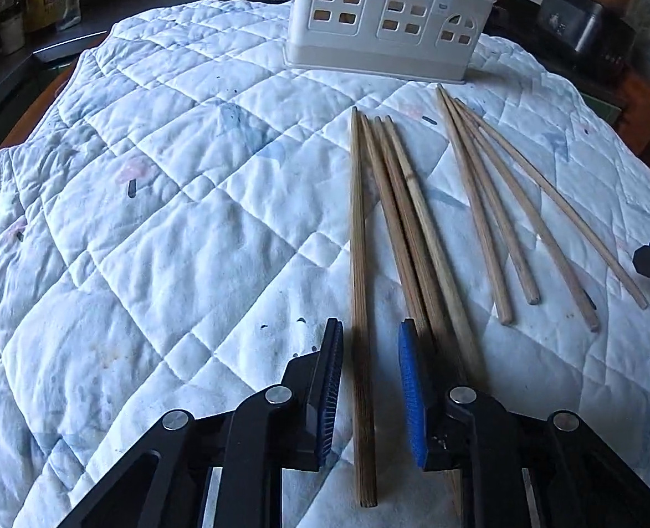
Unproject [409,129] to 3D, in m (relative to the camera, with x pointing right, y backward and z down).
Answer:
(0.061, -0.232, -0.099)

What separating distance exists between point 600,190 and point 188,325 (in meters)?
0.34

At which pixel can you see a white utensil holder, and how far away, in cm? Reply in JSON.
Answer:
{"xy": [384, 7], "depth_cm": 22.9}

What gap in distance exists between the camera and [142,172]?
17.7 centimetres

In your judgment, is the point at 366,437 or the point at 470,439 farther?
the point at 366,437

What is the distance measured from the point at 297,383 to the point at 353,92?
0.800 ft

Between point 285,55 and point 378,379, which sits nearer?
point 378,379

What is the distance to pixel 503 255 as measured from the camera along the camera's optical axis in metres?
0.17

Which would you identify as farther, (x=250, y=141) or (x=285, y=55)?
(x=285, y=55)

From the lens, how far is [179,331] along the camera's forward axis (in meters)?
0.13

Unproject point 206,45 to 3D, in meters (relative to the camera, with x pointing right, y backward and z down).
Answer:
(-0.136, -0.297, -0.229)

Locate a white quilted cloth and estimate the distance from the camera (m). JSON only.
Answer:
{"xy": [174, 218], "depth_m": 0.161}

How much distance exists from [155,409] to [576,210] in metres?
0.29

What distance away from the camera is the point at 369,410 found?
0.384 feet

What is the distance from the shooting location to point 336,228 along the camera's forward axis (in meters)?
0.17

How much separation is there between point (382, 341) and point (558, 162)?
9.90 inches

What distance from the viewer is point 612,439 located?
0.355ft

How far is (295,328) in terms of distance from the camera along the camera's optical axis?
0.14 metres

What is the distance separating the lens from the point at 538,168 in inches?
9.21

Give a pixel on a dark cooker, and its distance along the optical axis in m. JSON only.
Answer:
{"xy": [584, 24], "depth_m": 0.557}
